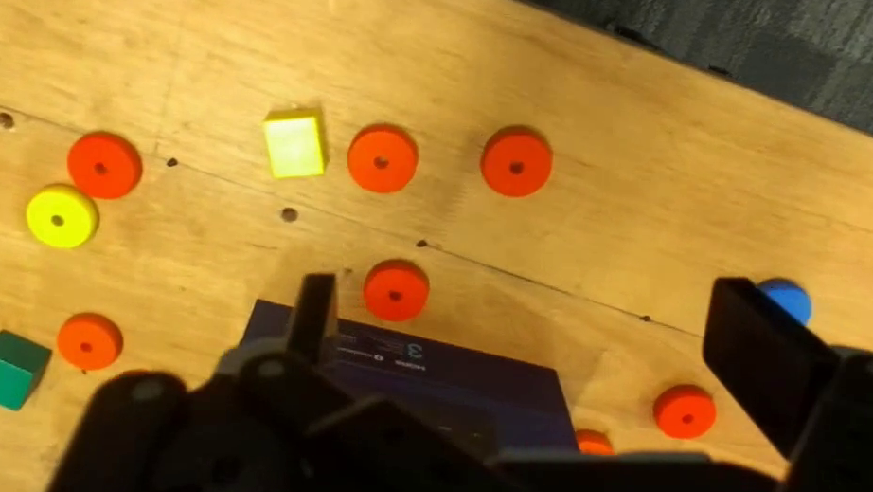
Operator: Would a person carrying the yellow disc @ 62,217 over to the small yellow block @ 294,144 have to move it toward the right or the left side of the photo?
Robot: right
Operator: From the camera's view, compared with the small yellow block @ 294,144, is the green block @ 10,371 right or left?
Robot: left
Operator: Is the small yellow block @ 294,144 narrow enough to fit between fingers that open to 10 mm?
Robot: no
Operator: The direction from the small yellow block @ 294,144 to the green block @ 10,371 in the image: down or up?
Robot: down
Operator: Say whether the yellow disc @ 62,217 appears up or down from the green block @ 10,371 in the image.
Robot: up
